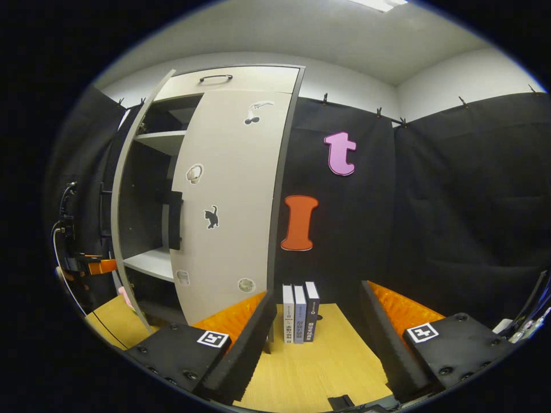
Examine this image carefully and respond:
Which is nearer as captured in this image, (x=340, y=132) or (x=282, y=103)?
(x=282, y=103)

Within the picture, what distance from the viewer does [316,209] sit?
917 mm

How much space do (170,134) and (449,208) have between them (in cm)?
116.0

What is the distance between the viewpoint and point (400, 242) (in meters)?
0.822

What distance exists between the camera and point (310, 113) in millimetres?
998

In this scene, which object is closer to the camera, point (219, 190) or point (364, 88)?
point (219, 190)

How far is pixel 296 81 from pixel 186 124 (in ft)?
1.674

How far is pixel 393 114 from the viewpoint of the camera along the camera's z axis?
1298 mm

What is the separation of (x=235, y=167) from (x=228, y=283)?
0.310m

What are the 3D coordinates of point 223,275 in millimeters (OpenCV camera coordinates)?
(-131, 182, 402)

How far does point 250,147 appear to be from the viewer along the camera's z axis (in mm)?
416

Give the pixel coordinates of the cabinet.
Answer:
(230, 77)

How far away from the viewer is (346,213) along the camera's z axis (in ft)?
2.981

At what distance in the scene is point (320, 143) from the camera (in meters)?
0.966

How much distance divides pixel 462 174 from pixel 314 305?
915mm

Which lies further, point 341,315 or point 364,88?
point 364,88

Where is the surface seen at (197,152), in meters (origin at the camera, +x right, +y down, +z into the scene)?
(-0.196, -0.148, 0.407)

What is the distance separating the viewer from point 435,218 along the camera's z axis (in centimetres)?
64.2
